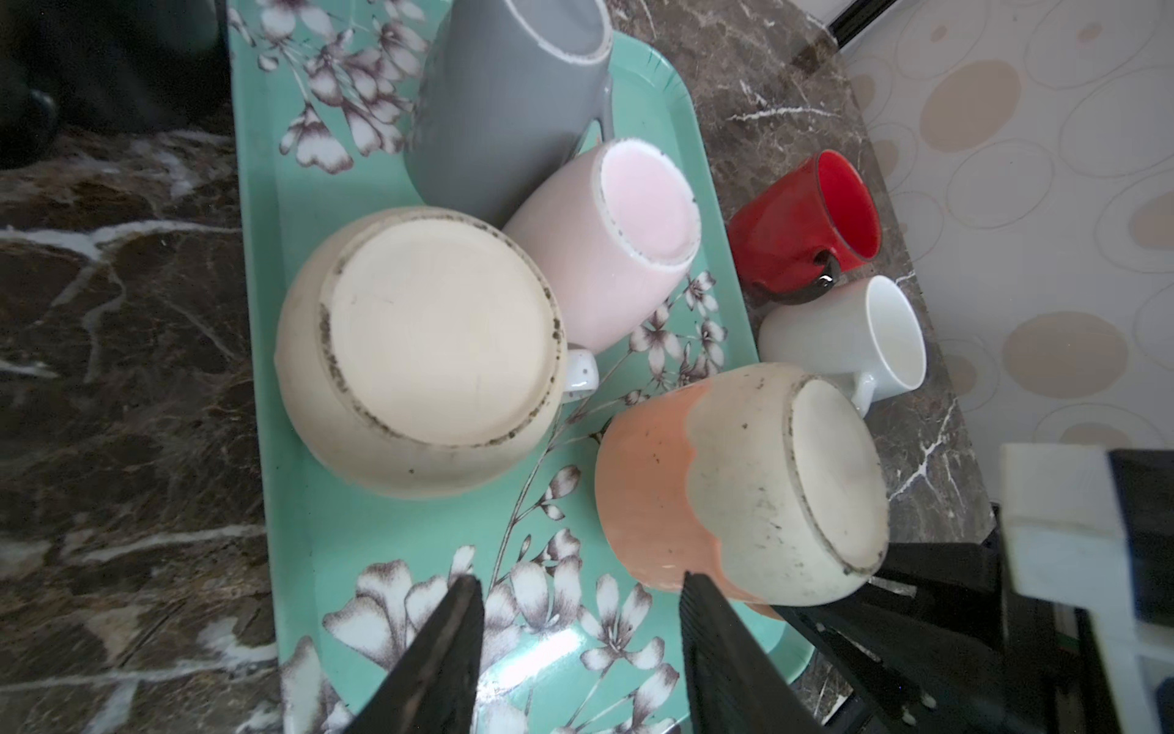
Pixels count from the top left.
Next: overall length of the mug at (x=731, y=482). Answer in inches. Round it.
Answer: 5 inches.
